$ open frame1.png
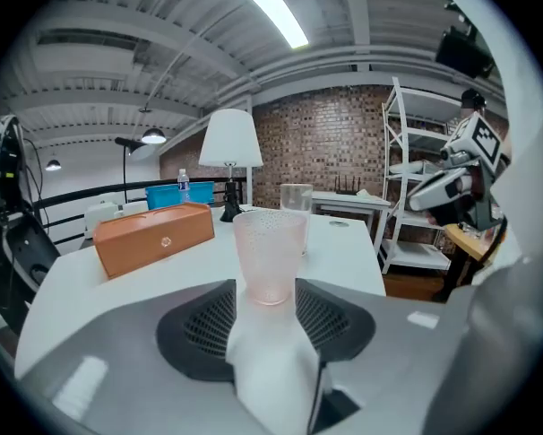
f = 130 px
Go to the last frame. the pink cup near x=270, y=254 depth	12.2 centimetres
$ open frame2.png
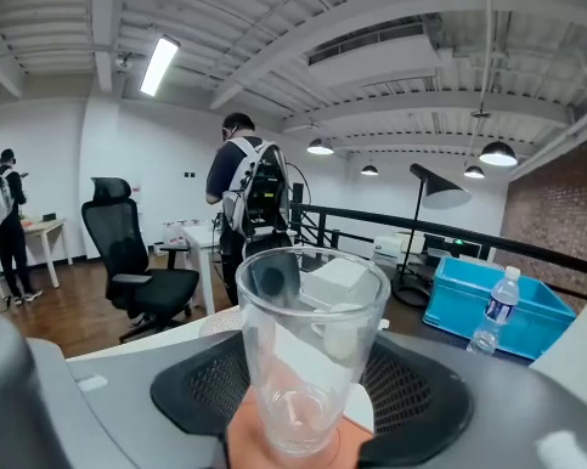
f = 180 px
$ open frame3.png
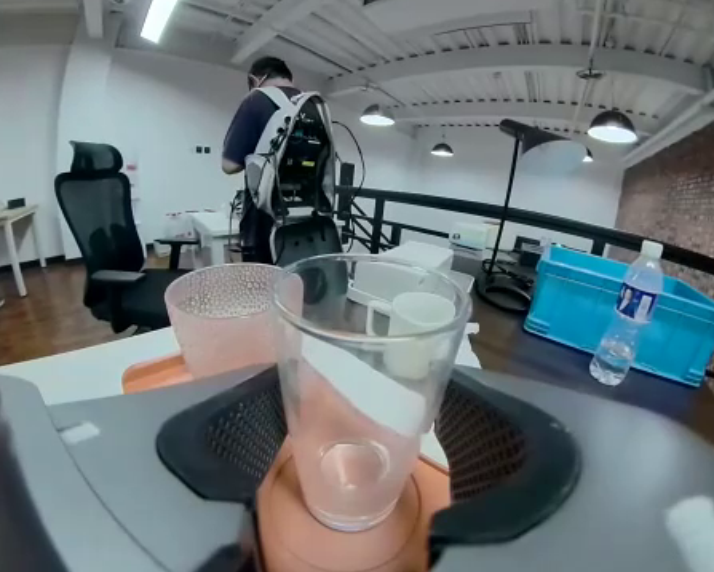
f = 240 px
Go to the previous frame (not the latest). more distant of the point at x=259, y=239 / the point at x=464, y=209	The point at x=464, y=209
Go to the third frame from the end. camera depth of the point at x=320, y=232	36.7 centimetres
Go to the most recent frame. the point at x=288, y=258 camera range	82.6 centimetres
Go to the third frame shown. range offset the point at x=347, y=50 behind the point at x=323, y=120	167.4 centimetres
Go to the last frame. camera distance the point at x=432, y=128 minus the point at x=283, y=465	432.0 centimetres
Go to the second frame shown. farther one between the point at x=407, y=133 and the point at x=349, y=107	The point at x=407, y=133
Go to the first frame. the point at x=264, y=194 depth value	245.3 centimetres
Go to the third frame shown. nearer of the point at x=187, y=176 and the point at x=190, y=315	The point at x=190, y=315
